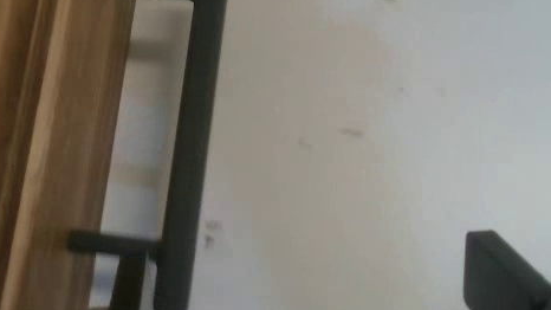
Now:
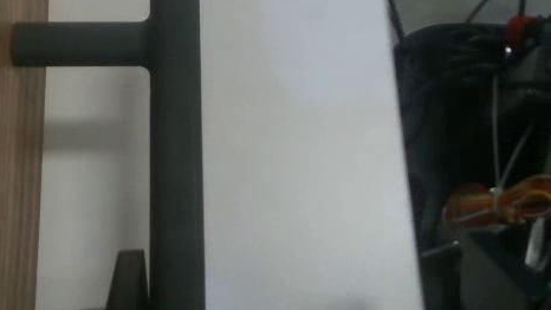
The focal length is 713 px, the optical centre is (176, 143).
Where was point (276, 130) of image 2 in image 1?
out of view
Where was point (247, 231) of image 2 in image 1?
out of view
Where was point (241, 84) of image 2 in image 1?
out of view
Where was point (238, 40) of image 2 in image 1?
out of view
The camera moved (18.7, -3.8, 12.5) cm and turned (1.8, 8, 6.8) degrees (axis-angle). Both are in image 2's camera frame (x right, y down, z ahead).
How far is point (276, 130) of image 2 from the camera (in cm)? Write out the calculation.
Match in image 1: out of view, so can't triangulate
Estimated depth ≈ 27.8 cm
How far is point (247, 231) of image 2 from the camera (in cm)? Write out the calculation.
Match in image 1: out of view, so can't triangulate
Estimated depth ≈ 26.6 cm
